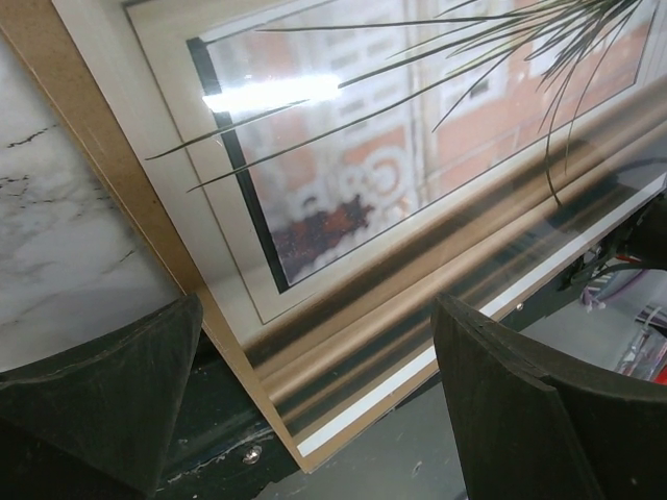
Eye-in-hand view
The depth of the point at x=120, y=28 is 0.100 meters.
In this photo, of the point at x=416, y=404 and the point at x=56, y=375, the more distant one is the point at x=416, y=404.
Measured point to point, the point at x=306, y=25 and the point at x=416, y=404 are 0.286 meters apart.
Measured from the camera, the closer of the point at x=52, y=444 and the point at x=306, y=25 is the point at x=52, y=444.
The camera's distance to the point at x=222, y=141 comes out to 0.129 meters.
